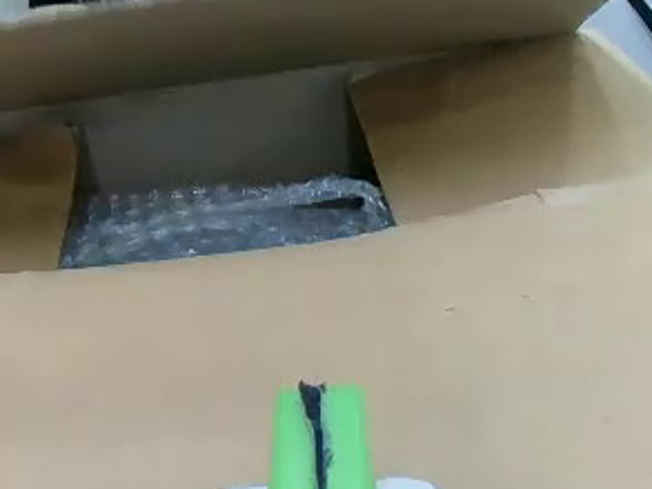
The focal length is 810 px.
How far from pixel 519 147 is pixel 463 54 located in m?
0.081

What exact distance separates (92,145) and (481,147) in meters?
0.167

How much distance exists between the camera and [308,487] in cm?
12.0

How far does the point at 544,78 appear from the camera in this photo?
1.037 feet

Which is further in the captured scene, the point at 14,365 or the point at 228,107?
the point at 228,107

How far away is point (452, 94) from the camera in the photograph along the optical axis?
1.029 feet

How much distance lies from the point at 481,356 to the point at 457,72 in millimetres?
166

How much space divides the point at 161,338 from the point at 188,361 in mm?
12

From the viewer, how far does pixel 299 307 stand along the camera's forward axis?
21.1 centimetres

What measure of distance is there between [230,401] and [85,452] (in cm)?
3.5

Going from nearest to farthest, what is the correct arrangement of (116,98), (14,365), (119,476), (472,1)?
(119,476)
(14,365)
(472,1)
(116,98)

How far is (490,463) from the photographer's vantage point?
0.166m

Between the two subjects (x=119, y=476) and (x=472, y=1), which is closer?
(x=119, y=476)

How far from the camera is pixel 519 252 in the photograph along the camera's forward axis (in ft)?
0.739

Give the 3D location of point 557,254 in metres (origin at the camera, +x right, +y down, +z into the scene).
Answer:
(0.066, 0.003, 0.222)

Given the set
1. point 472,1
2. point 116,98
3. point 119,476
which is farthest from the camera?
point 116,98

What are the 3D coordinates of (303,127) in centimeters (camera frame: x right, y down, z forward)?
(-1.0, -5.1, 35.2)

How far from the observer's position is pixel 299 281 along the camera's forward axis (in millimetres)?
220

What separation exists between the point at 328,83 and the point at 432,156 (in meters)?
0.084

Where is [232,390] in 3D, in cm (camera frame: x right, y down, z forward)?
(-2.2, 3.5, 18.8)

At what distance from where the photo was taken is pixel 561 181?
257 mm

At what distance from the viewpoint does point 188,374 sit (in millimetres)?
193

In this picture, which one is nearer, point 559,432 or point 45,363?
point 559,432
